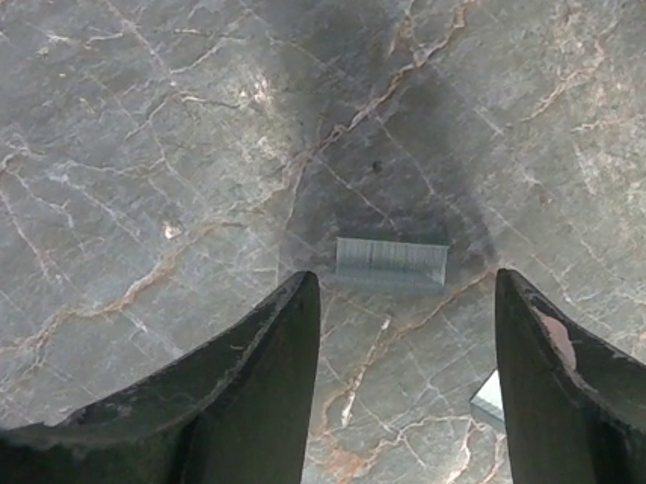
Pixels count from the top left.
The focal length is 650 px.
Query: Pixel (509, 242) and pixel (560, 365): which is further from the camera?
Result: Pixel (509, 242).
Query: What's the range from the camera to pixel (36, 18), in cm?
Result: 14.6 cm.
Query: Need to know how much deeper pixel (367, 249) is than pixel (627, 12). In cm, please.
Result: 2.6 cm.
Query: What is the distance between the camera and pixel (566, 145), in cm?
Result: 14.0 cm.
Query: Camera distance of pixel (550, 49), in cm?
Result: 13.3 cm.
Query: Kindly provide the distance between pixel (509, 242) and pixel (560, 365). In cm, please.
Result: 6.5 cm.
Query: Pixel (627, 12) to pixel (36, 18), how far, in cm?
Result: 12.6 cm.
